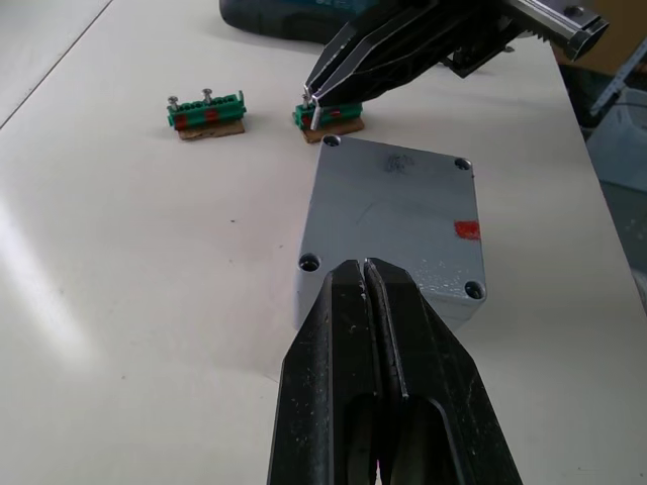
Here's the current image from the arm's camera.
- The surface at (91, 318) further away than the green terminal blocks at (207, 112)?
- no
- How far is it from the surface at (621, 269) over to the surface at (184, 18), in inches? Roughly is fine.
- approx 15 in
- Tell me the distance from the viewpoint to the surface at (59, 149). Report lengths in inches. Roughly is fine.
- Its depth is about 10 in.
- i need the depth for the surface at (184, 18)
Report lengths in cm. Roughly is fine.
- Roughly 33 cm.
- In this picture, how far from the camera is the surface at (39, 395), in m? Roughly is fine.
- Depth: 0.17 m.
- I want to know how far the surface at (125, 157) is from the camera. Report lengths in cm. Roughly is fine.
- Its depth is about 24 cm.
